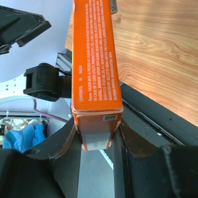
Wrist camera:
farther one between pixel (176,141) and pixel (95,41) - Pixel (176,141)
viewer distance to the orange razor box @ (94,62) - 9 cm
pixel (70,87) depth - 48 cm
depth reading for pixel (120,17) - 38 cm
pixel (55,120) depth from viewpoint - 72 cm
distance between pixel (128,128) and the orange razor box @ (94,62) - 5 cm
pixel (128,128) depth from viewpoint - 11 cm
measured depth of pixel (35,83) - 43 cm
